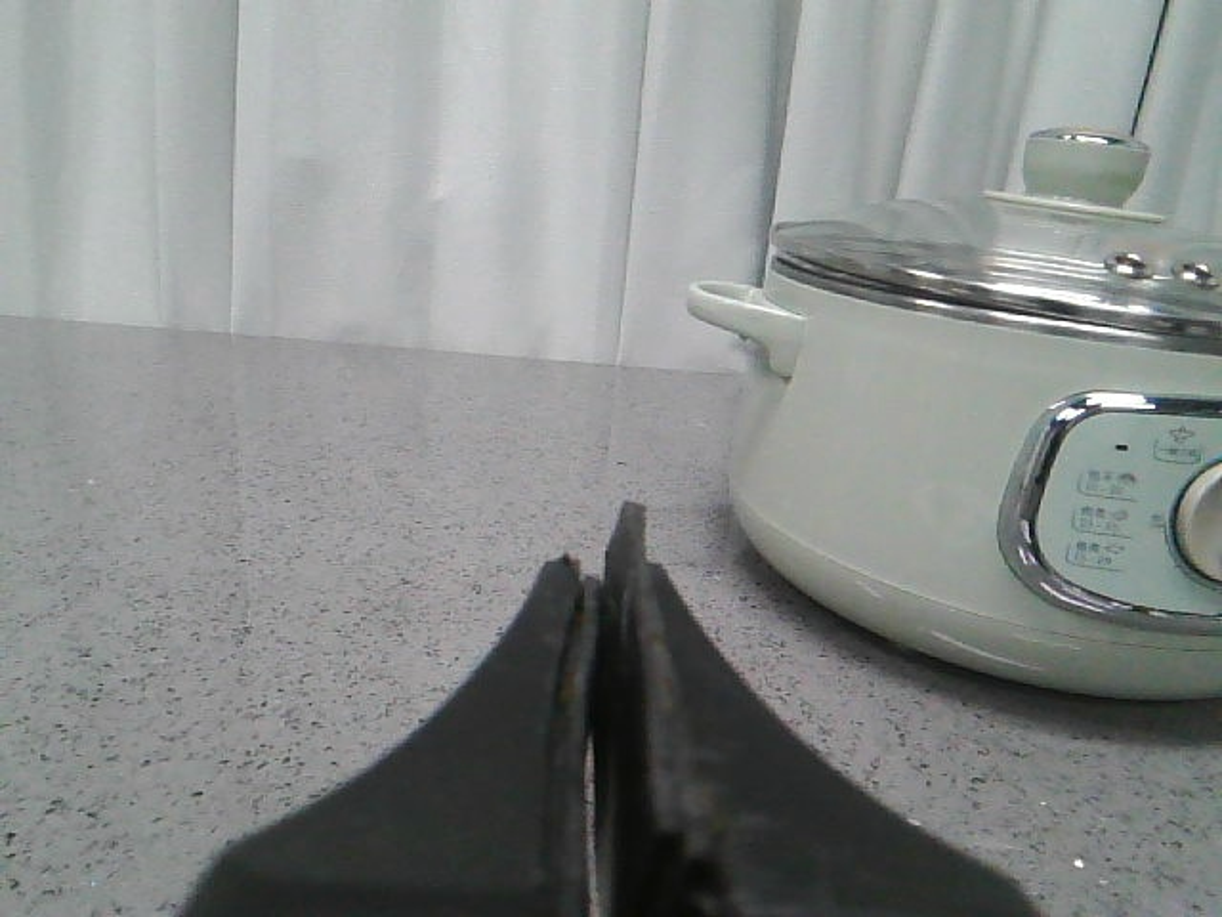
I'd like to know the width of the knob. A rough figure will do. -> Just about 0.03m.
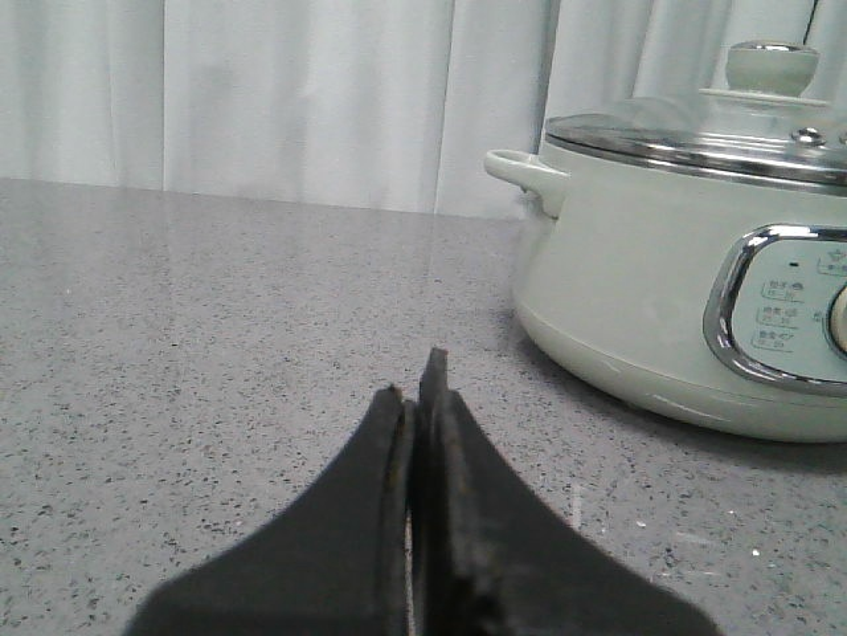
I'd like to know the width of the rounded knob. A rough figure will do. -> Just about 0.03m.
